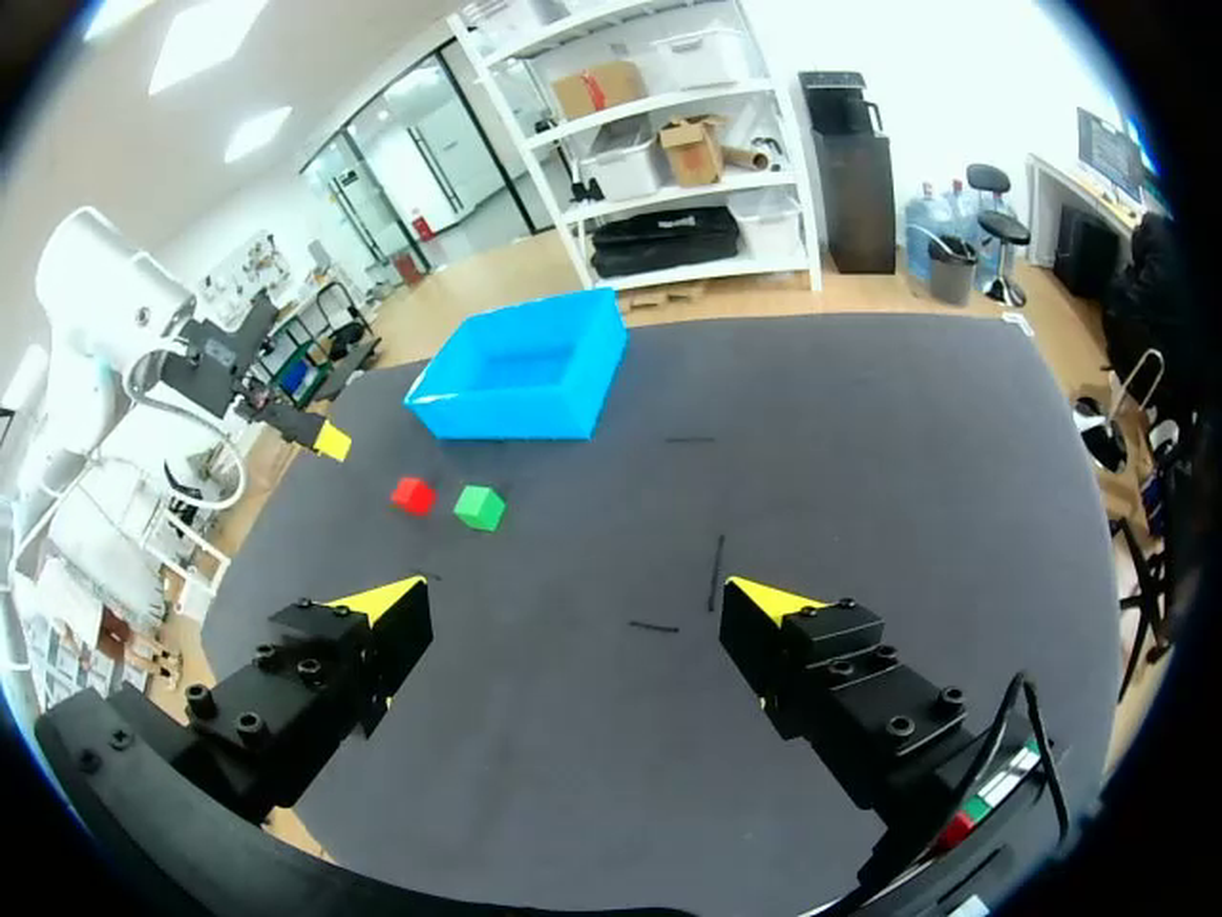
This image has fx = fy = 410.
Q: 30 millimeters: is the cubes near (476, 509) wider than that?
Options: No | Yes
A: Yes
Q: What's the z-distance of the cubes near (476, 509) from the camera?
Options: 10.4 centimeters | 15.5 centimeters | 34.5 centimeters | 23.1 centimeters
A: 34.5 centimeters
